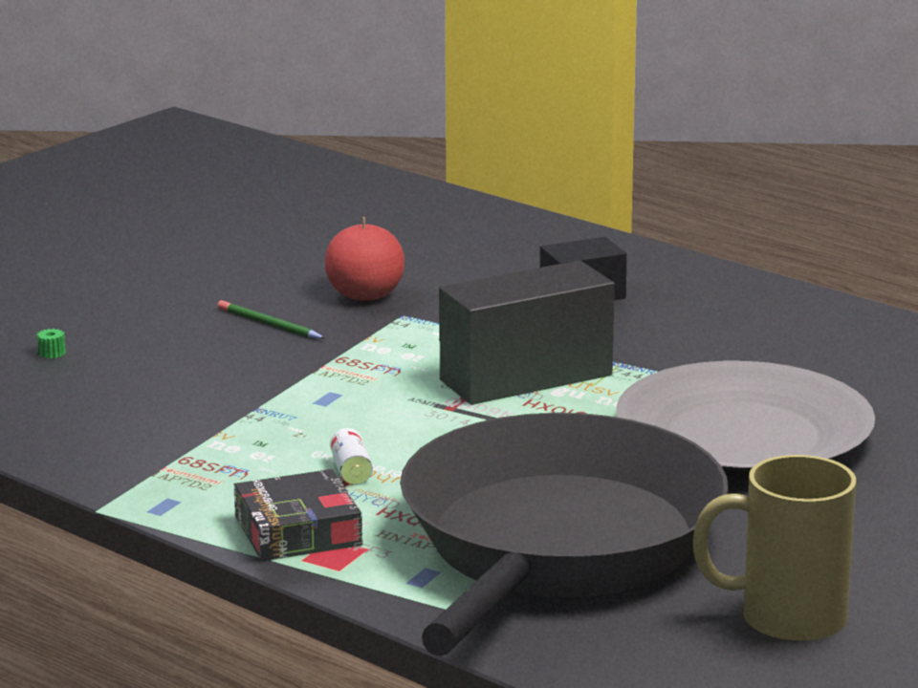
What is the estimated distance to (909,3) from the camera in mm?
5134

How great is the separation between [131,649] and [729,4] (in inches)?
90.51

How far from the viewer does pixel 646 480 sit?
6.469 feet

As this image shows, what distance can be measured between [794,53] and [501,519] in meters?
3.401

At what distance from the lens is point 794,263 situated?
4.643m

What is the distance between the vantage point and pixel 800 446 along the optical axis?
204.1cm

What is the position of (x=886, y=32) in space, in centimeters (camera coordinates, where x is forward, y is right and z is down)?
(516.1, 85.4, -62.1)

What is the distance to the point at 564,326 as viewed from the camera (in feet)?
7.021

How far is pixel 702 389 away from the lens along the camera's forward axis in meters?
2.127

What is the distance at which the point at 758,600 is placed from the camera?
177.0 cm

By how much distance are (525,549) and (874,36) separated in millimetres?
3461

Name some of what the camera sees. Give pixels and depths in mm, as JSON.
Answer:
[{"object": "box", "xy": [297, 514], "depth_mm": 1881}, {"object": "gear", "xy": [51, 343], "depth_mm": 2216}]

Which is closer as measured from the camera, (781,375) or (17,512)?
(781,375)

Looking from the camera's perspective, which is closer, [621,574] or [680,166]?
[621,574]

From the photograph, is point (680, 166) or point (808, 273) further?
point (680, 166)

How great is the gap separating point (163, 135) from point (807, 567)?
4.043 feet

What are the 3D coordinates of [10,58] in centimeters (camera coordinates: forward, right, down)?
(530.2, -91.9, -58.5)

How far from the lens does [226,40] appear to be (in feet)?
17.246
